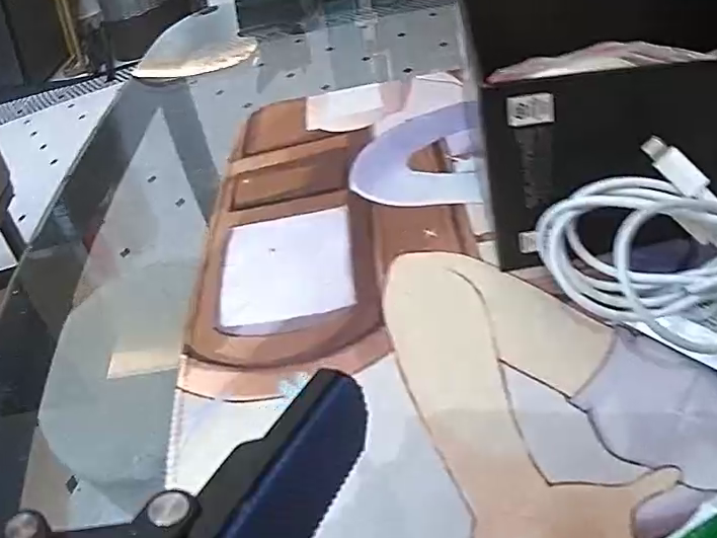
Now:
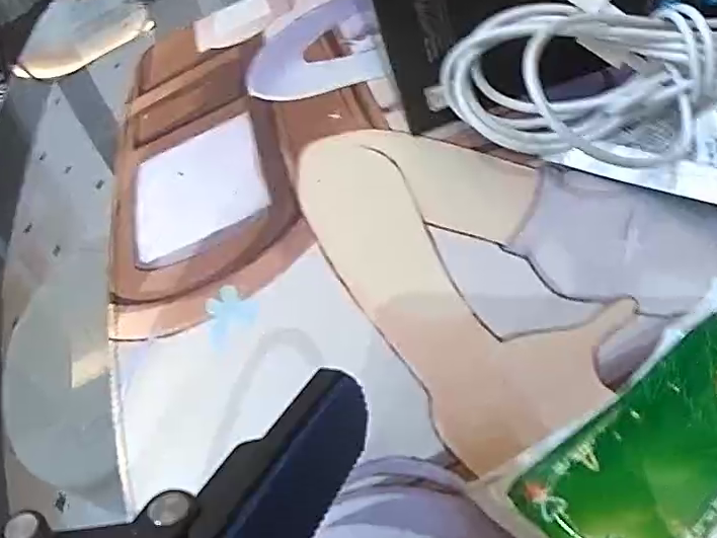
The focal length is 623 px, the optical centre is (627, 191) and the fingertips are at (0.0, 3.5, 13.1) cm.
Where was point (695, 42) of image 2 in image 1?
out of view
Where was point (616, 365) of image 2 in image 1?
[650, 527]
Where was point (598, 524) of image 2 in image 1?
out of view
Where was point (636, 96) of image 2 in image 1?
[716, 279]
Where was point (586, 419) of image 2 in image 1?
out of view
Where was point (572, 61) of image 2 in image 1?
[662, 230]
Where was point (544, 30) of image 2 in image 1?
[641, 209]
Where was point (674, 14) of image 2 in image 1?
out of view
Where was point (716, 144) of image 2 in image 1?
out of view
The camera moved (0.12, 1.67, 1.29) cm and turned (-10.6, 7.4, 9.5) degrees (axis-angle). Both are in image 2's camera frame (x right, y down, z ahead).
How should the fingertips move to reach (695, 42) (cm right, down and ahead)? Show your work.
In image 1: out of view, so can't triangulate
Depth by eye ≈ 17.4 cm
Right of the camera = (x − centre x) × depth ÷ focal length = (695 − 627) × 17.4 ÷ 623 = 1.9 cm
Down from the camera = (y − centre y) × depth ÷ focal length = (42 − 191) × 17.4 ÷ 623 = -4.2 cm
Offset = (right, down, depth) − fingertips = (1.9, -4.2, 17.4) − (0.0, 3.5, 13.1) = (1.9, -7.7, 4.3) cm
Would the fingertips close on that exact spot? no
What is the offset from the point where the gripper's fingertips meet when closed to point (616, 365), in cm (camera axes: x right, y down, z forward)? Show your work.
In image 1: (650, 527)
Lens distortion: too large to triangulate
Depth by eye ≈ 14.7 cm
Right of the camera = (x − centre x) × depth ÷ focal length = (616 − 627) × 14.7 ÷ 623 = -0.3 cm
Down from the camera = (y − centre y) × depth ÷ focal length = (365 − 191) × 14.7 ÷ 623 = 4.1 cm
Offset = (right, down, depth) − fingertips = (-0.3, 4.1, 14.7) − (0.0, 3.5, 13.1) = (-0.3, 0.6, 1.6) cm
Would the fingertips close on that exact spot? maybe
